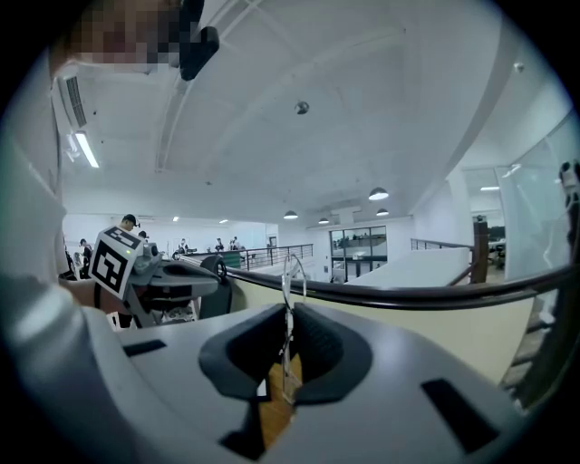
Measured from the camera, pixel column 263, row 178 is 4.43 m away.
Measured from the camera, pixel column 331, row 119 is 2.22 m away.
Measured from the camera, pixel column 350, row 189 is 5.25 m away.
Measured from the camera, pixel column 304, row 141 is 2.89 m away.
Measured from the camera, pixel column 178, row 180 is 3.25 m away.
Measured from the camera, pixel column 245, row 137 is 2.60 m away.
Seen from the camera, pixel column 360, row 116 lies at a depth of 2.07 m.
